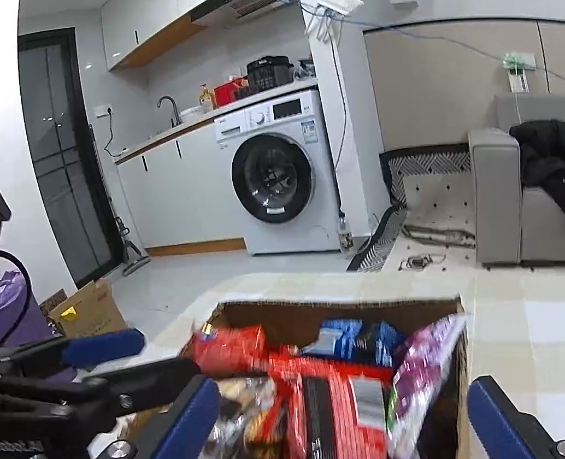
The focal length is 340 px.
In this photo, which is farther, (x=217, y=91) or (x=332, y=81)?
(x=217, y=91)

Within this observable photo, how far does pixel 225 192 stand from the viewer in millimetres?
2362

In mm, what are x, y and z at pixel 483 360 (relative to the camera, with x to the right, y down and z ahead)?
(197, 125, 268)

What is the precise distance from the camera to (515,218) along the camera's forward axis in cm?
116.1

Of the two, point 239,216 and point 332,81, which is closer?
point 332,81

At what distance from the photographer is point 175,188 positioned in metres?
2.594

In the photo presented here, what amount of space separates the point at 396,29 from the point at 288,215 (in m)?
1.518

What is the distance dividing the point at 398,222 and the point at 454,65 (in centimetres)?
120.1

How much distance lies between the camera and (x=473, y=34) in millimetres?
1716

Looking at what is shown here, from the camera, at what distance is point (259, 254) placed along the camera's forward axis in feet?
7.842

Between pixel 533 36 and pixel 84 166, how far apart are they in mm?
3651

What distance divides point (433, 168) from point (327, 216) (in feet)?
2.659

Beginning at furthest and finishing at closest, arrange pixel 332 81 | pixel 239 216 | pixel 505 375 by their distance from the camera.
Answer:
pixel 239 216
pixel 332 81
pixel 505 375

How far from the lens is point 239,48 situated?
2.476m

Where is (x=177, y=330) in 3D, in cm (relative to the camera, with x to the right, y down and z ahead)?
(-18.5, 16.3, 53.7)

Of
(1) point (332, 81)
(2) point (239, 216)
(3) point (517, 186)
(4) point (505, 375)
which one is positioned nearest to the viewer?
(4) point (505, 375)

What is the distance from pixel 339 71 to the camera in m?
1.818

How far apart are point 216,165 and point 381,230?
1216 millimetres

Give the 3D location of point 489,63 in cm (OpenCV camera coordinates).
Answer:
(127.9, -119.3, 172.9)

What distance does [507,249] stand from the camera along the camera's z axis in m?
1.212

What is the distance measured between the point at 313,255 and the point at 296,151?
67.3cm

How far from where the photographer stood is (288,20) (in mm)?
2232

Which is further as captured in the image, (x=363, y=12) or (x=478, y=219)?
(x=363, y=12)
